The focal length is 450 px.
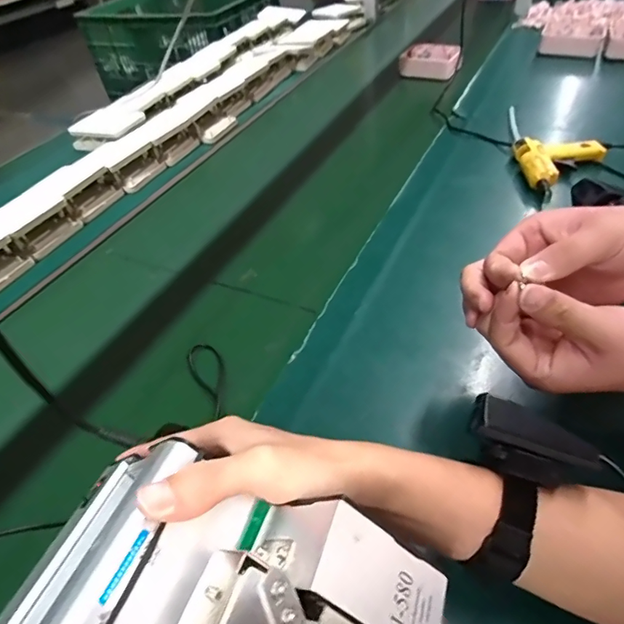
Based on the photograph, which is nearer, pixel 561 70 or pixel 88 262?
pixel 88 262

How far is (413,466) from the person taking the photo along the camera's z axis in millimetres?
259

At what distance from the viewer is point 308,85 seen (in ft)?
3.748

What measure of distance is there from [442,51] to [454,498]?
1078 mm

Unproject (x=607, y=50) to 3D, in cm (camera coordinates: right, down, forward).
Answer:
(66.6, -58.9, 100.5)

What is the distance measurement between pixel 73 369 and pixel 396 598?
568 millimetres

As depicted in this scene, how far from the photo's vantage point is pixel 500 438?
0.264 meters

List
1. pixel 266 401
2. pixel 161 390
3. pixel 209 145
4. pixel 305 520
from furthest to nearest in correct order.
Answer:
pixel 209 145
pixel 161 390
pixel 266 401
pixel 305 520

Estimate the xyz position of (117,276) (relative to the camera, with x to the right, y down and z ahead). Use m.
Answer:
(-0.295, -0.055, 0.676)

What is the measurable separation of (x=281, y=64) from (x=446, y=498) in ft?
3.756

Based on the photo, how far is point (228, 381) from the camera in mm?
490

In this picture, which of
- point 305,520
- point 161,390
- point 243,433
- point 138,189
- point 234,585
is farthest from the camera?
point 138,189

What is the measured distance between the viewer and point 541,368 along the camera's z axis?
0.324 meters

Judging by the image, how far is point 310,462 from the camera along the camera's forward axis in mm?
239

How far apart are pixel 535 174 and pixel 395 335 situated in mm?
372

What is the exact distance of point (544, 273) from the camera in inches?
11.75

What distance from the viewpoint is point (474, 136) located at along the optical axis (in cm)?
79.8

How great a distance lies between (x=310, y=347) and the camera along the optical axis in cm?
49.1

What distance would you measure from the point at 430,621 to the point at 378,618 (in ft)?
0.106

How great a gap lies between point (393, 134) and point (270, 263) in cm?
53.9

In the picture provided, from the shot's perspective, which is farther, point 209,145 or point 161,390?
point 209,145

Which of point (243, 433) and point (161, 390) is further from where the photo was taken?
point (161, 390)

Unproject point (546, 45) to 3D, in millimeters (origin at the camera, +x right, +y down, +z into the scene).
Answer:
(559, -635, 1062)
